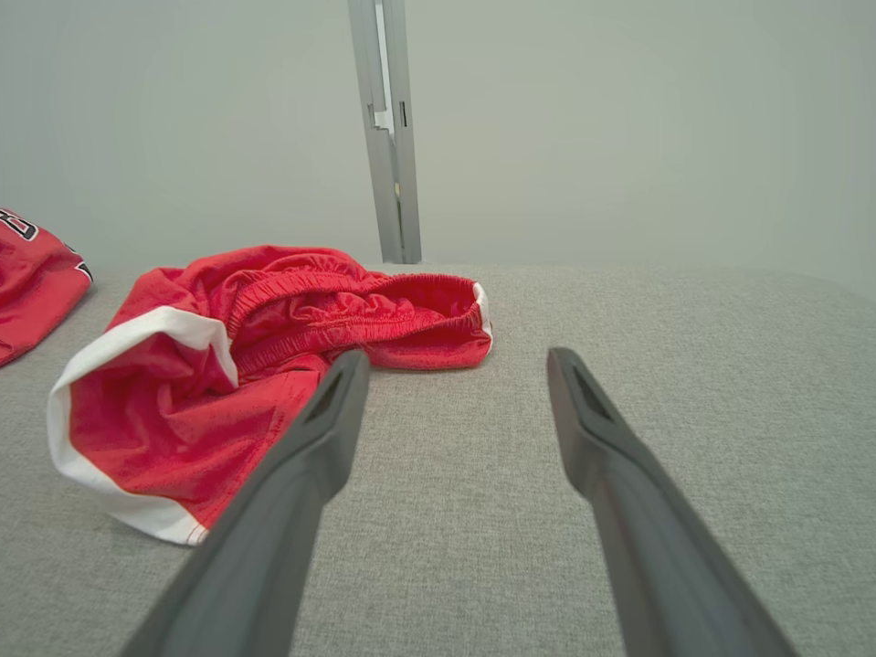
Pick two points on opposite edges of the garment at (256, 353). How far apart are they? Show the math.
Actual size: about 20.7 cm
Endpoints: (66, 475), (381, 274)
Size in pixels = sqrt((381 - 66)^2 + (475 - 274)^2) = 374 px
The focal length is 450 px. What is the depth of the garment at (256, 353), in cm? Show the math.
Distance from the camera = focal length * actual size / size in pixels = 450 * 20.7 / 374 = 24.9 cm
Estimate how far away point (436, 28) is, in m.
0.63
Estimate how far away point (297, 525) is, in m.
0.07
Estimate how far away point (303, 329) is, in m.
0.29
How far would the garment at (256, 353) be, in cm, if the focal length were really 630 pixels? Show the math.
Distance from the camera = focal length * actual size / size in pixels = 630 * 20.7 / 374 = 34.9 cm
